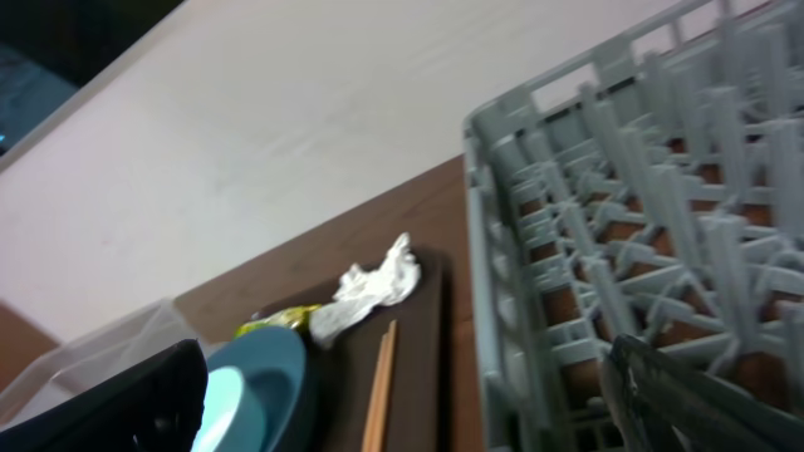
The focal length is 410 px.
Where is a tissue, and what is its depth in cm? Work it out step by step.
Location: (383, 286)
Edge pixels: (309, 325), (414, 259)
Apparent span = sqrt((414 - 309)^2 + (325 - 259)^2) = 124 px
True span ≈ 12.0 cm
Distance from the camera = focal length * true span / apparent span = 410 * 12.0 / 124 = 39.7 cm
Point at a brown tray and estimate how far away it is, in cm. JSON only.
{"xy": [344, 364], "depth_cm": 37.6}
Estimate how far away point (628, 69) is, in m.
0.381
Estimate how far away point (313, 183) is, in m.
0.657
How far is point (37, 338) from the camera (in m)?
0.900
